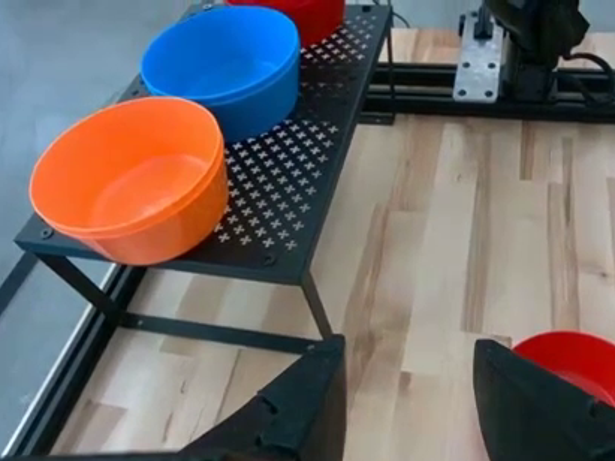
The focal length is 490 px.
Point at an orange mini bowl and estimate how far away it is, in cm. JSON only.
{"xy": [129, 178], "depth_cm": 34.7}
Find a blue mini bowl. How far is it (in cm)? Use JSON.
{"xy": [222, 60], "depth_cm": 40.7}
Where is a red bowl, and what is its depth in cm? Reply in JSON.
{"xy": [578, 356], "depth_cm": 36.7}
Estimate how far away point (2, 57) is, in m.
2.394
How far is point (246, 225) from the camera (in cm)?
32.7
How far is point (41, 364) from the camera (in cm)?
140.0
